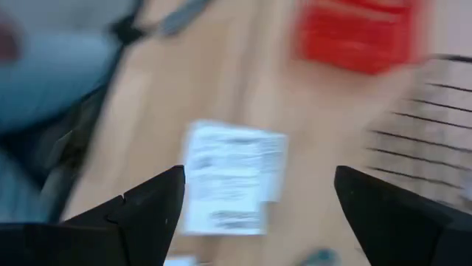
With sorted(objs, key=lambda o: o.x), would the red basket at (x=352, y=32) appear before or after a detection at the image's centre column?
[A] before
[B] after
B
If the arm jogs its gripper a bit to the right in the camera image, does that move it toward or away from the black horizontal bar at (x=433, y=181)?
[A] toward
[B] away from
A
